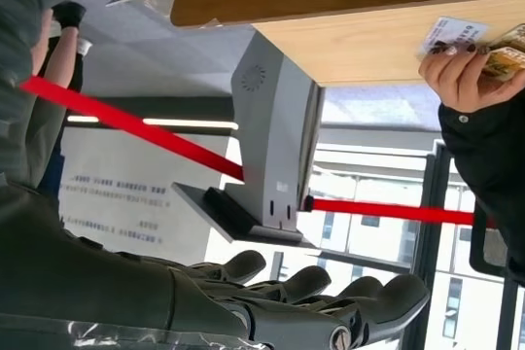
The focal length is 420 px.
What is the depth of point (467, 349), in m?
3.51
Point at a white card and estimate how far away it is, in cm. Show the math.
Position in the image: (454, 32)
Edge pixels: (426, 37), (486, 24)
Apparent size = √((486 − 426)² + (37 − 24)²) = 61 px
Real size ≈ 6.7 cm
Depth = focal length × real size / apparent size = 420 × 6.7 / 61 = 46.1 cm
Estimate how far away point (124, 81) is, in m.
3.69
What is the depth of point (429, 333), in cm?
366.1
